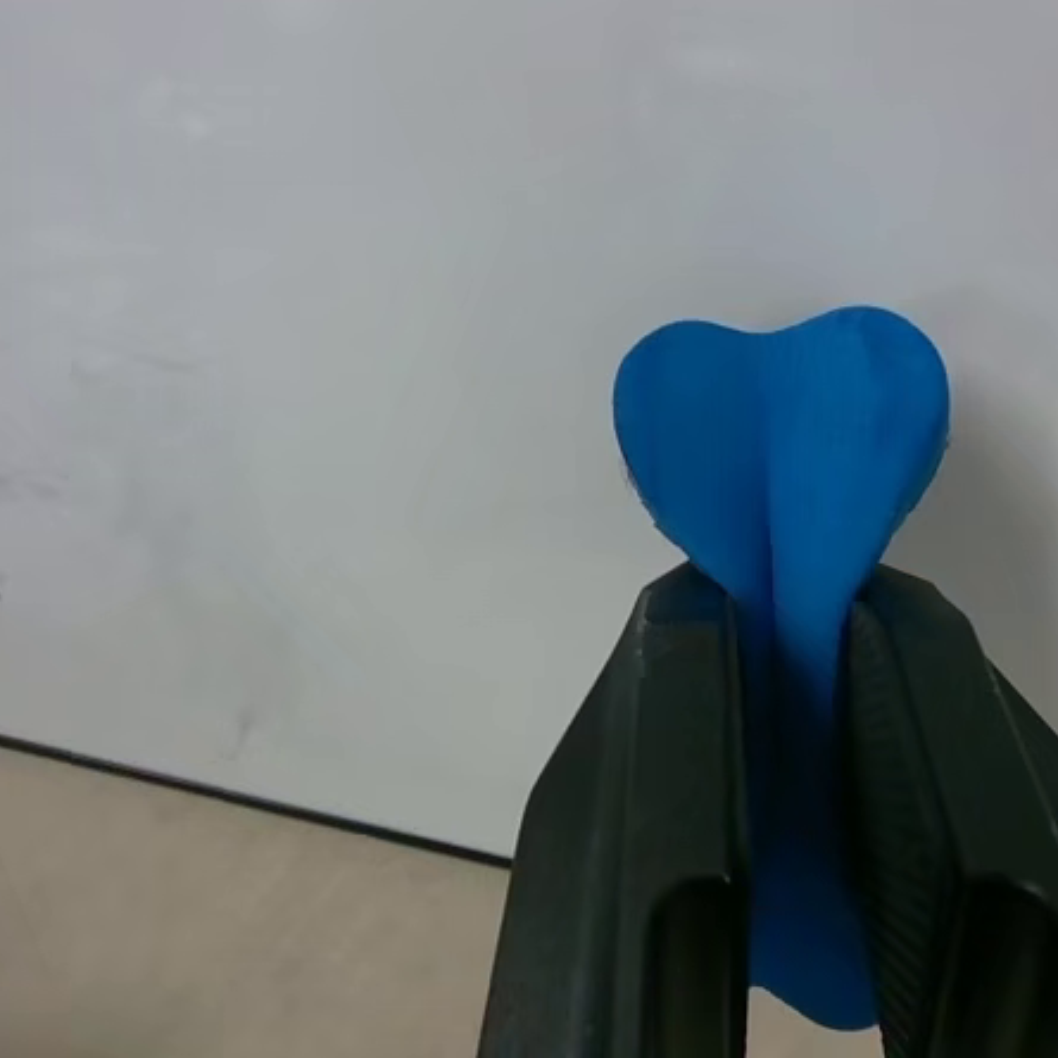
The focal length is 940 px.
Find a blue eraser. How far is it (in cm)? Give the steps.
Location: (790, 452)
Opposite edges: (782, 329), (782, 997)
Apparent size = 997 - 329 = 668 px
True size ~ 6.3 cm
Depth = focal length * true size / apparent size = 940 * 6.3 / 668 = 8.9 cm
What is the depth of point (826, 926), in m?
0.08
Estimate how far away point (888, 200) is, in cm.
10.7
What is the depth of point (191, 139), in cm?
11.9
